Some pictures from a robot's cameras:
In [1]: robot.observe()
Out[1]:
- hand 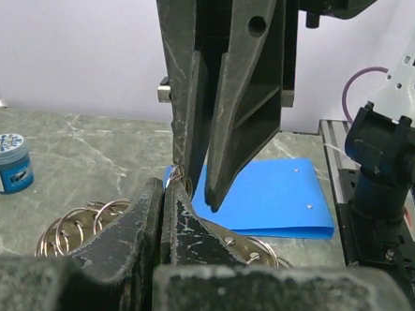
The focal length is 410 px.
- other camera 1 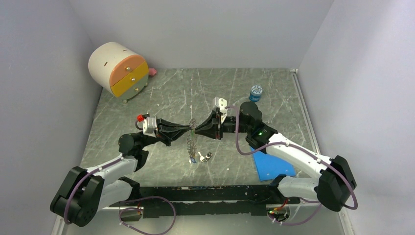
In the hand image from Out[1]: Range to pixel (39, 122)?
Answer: 78.8 centimetres
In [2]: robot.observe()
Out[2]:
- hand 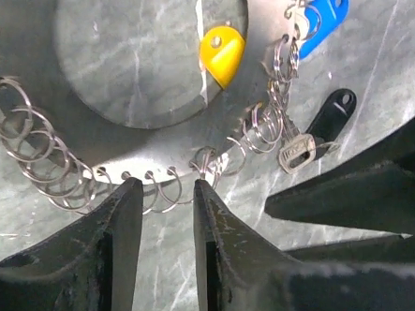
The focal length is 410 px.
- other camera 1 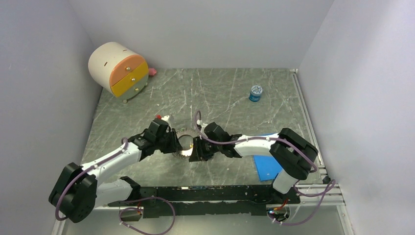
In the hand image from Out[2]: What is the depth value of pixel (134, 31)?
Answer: 16.7 centimetres
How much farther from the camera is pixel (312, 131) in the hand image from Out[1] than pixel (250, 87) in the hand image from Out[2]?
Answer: 63.3 centimetres
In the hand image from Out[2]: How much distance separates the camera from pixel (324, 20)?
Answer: 21.5 centimetres
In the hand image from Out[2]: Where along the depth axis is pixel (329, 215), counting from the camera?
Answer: 19.8 centimetres
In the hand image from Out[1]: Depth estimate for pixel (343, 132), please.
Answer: 77.7 centimetres
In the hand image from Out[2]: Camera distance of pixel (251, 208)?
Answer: 24.4 centimetres
